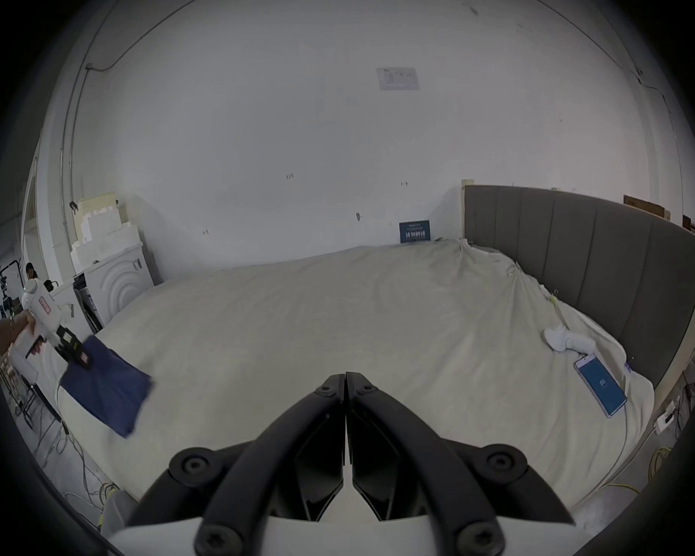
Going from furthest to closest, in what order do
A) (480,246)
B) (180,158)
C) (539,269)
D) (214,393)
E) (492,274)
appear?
(180,158), (480,246), (492,274), (539,269), (214,393)

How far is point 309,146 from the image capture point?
0.998m

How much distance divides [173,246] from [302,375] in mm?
1488

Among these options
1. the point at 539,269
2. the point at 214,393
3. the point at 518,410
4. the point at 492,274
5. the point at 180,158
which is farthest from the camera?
the point at 180,158

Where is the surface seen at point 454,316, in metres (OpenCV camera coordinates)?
(0.252, 0.090, 0.467)

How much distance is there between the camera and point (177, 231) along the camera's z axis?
46.39 inches

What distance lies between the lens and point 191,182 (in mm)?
1055

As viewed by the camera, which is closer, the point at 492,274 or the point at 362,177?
the point at 492,274

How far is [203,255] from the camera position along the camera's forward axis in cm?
123.9

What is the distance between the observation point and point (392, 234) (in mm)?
1167

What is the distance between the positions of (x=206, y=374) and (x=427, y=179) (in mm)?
1250

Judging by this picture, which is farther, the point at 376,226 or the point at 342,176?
the point at 376,226

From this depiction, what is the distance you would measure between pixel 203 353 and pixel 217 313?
0.706 feet

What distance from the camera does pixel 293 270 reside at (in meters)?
0.965

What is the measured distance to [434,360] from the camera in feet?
1.198

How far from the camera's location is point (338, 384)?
9.1 centimetres

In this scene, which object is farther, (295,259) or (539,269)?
(295,259)

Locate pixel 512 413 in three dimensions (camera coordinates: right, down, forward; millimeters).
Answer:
(253, 207, 224)

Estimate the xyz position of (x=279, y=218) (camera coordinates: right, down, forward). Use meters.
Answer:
(-0.380, -0.332, 1.149)

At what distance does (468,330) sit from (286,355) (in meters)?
0.401

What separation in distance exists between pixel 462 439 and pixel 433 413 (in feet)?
0.206

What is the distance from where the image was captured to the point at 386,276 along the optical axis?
0.742 meters

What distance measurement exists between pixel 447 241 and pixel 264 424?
1081 mm
